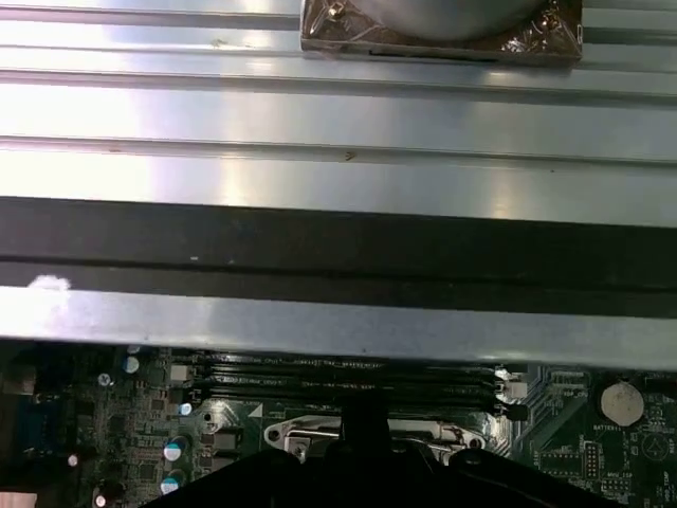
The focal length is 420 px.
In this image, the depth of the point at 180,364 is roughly 0.182 m.
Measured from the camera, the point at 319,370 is 0.198 m away.
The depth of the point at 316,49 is 0.240 m.
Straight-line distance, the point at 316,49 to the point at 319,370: 0.178 m.
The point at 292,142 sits 0.242 m from the camera.
